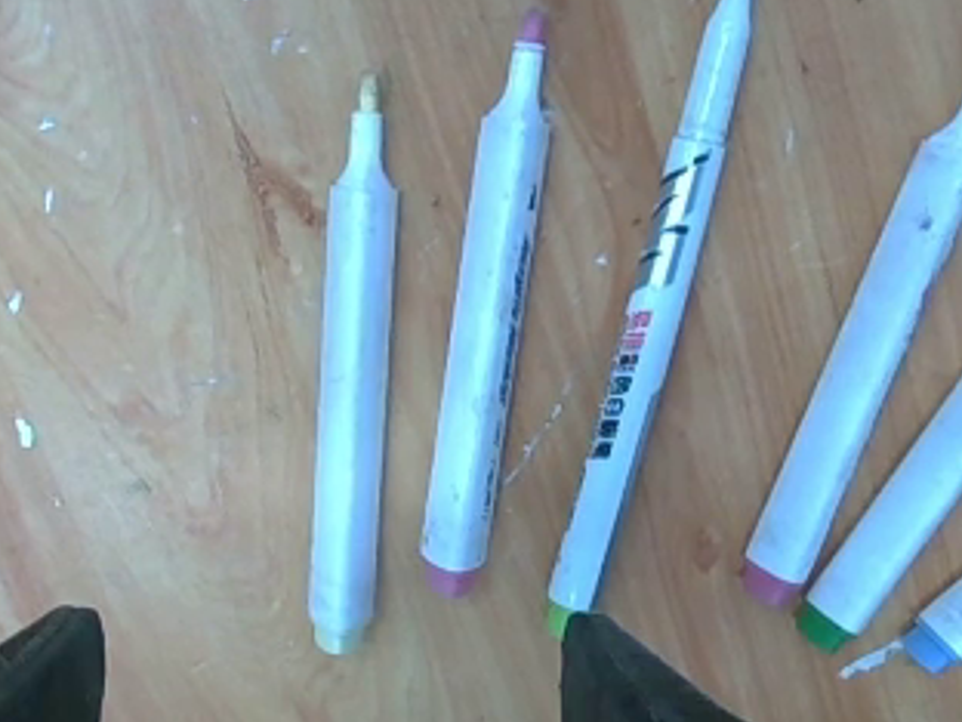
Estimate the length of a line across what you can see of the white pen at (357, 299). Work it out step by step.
Actual size ~ 11.1 cm
Edges: (340, 652), (369, 76)
Apparent size = sqrt((369 - 340)**2 + (652 - 76)**2) = 577 px
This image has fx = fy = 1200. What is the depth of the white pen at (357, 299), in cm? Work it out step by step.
Distance = focal length * actual size / apparent size = 1200 * 11.1 / 577 = 23.1 cm
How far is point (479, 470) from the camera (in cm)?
23.2
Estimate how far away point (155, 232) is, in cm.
23.1
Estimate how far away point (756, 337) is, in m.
0.234
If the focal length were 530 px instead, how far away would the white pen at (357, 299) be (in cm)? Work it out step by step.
Distance = focal length * actual size / apparent size = 530 * 11.1 / 577 = 10.2 cm
